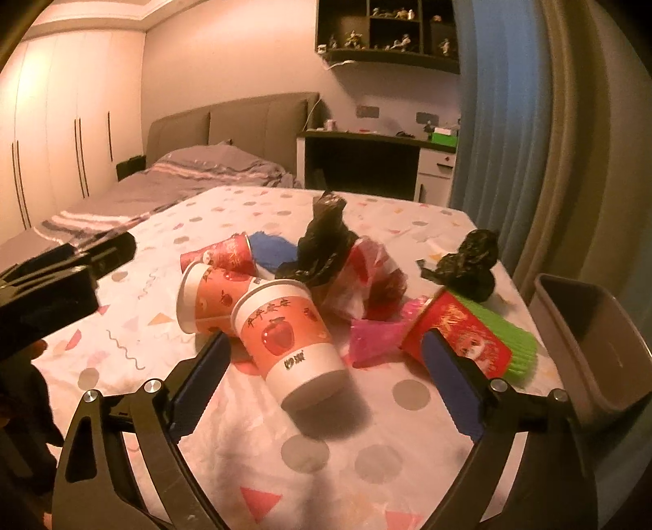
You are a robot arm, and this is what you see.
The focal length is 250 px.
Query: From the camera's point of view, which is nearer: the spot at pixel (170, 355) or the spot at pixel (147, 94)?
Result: the spot at pixel (170, 355)
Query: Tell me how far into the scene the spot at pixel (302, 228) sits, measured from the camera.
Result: approximately 45.0 centimetres
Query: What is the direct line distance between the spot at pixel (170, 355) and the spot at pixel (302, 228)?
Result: approximately 31.5 centimetres
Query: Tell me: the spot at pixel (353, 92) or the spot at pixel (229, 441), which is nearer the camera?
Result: the spot at pixel (229, 441)
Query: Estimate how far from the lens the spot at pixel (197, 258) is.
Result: approximately 24.9 centimetres
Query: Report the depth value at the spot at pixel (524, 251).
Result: approximately 46.8 centimetres
